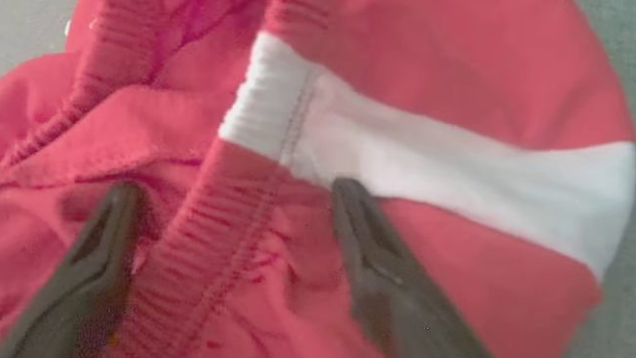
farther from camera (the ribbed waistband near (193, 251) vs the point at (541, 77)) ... the point at (541, 77)
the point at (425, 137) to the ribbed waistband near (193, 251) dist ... 0.055 m
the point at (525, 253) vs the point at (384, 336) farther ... the point at (525, 253)
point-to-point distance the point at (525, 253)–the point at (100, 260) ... 0.080 m
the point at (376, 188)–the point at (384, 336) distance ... 0.032 m
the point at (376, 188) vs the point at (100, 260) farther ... the point at (376, 188)
